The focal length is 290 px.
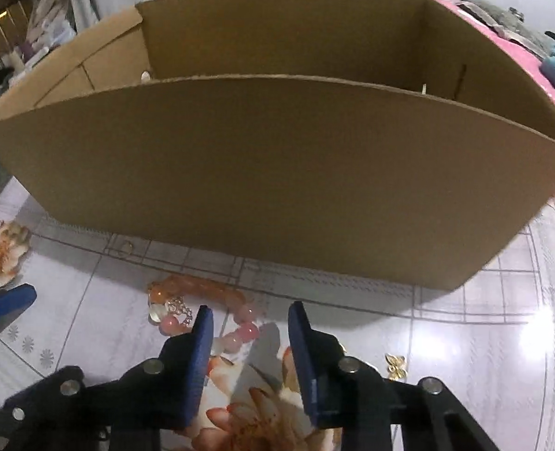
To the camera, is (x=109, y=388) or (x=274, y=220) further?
(x=274, y=220)

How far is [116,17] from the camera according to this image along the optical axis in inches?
7.30

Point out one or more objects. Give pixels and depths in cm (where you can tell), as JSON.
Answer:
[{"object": "big brown box", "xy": [280, 179], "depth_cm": 10.4}, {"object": "bench", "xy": [483, 355]}, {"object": "bead bracelet", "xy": [246, 313]}, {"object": "thin ring", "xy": [126, 247]}]

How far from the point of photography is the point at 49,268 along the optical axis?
16.5 cm

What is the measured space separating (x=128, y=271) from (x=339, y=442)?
6.24 inches

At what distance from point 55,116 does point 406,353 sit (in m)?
0.204

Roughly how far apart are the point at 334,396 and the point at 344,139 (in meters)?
0.076

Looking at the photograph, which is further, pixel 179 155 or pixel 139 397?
pixel 179 155

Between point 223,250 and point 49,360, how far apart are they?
0.143 m

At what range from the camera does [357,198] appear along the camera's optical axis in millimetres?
104

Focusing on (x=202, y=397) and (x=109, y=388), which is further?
(x=202, y=397)

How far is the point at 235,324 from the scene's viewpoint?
0.466 ft

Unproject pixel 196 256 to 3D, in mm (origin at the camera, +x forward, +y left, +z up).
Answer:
(166, 49, -19)

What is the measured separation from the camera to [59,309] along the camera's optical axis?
14.7cm

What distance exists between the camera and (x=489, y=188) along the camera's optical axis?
8.2cm

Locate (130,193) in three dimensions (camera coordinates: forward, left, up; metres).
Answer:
(0.131, 0.074, 0.017)

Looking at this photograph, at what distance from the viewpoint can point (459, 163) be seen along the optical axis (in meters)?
0.078

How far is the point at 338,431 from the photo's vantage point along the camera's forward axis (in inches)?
4.26
